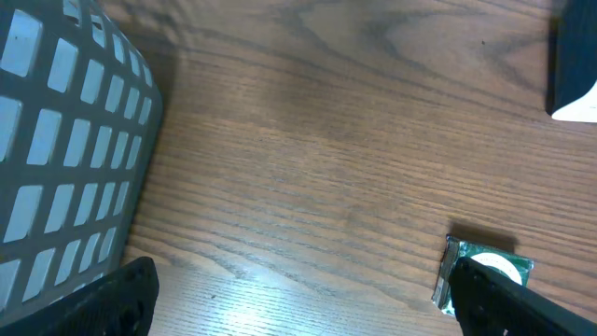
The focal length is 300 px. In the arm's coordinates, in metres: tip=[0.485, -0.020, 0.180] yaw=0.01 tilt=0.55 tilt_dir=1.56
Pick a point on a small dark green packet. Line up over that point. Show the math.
Small dark green packet: at (513, 265)
Going straight down, the gripper lands at: (298, 223)
Offset right in the picture ≈ 0.178 m
Offset up in the picture ≈ -0.032 m
Picture right, in the arm's axes = (cos(yaw), sin(yaw)) = (cos(0.01), sin(0.01)) = (1.000, 0.010)
Picture up, in the arm's axes = (-sin(yaw), cos(yaw)) = (-0.010, 1.000)
Move = offset right × picture right + offset up × picture up = 0.178 × (1.000, 0.010) + (-0.032) × (-0.010, 1.000) = (0.178, -0.030) m
Goal = tip + move = (0.485, -0.020) + (0.178, -0.030) = (0.663, -0.050) m
Distance to move = √(0.178² + (-0.030)²) = 0.181 m
Already lined up (within 0.02 m)? 0.181 ≥ 0.02, so no
